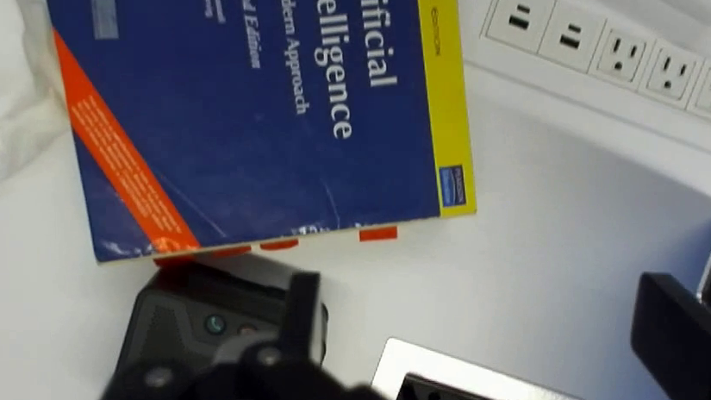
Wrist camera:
Give a pixel on the blue book, and its distance along the optical axis in cm. Answer: x=260, y=90, 39.0 centimeters
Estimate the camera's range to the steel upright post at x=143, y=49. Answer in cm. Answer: Not in this picture.
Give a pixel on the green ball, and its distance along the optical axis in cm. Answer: Not in the image.
Give the pixel coordinates of the white power strip. Answer: x=603, y=58
